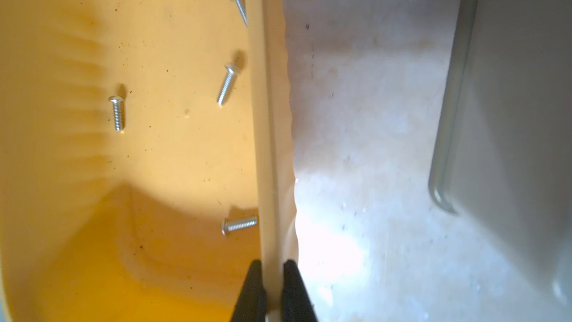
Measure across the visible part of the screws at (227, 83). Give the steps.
Actual size ~ 2.3 cm
Edge pixels: (222, 105), (232, 67)
Size in pixels = sqrt((232 - 222)**2 + (105 - 67)**2) = 39 px
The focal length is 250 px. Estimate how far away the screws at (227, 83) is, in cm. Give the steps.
Depth = focal length * actual size / size in pixels = 250 * 2.3 / 39 = 14.7 cm
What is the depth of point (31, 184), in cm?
13.1
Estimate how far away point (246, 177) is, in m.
0.158
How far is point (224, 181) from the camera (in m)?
0.160
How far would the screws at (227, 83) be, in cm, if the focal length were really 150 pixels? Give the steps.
Depth = focal length * actual size / size in pixels = 150 * 2.3 / 39 = 8.8 cm
